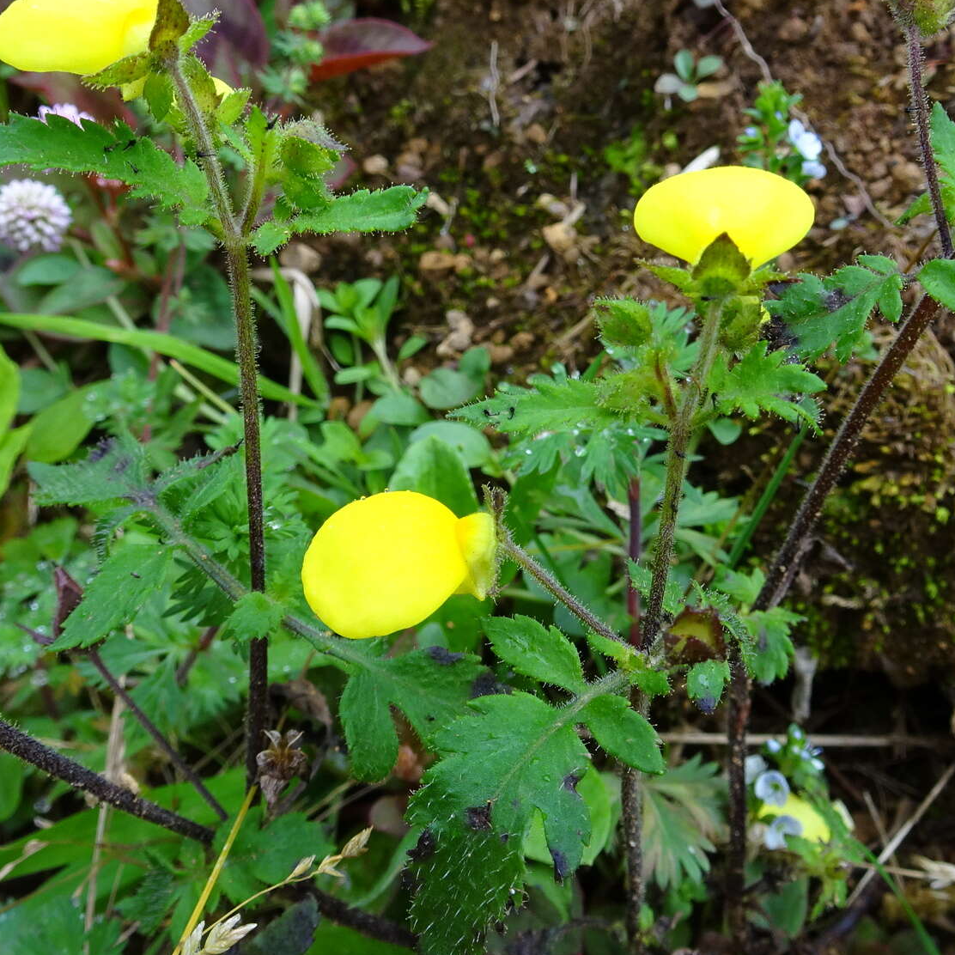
To fit around the small yellow flower bud at pixel (x=396, y=562), the fingers should spread 1.5 cm.
The longest measurement of the hairy stem at pixel (x=248, y=405) is around 8.8 cm.
The depth of the hairy stem at pixel (x=248, y=405) is 15.0 cm.
Out of the serrated green leaf at pixel (x=74, y=155) and the plant stem with hairs at pixel (x=905, y=345), the one further from the camera is the plant stem with hairs.
Physically, the small yellow flower bud at pixel (x=396, y=562) is about 2.2 cm in length.
In reality, the hairy stem at pixel (x=248, y=405) is 0.2 cm wide.
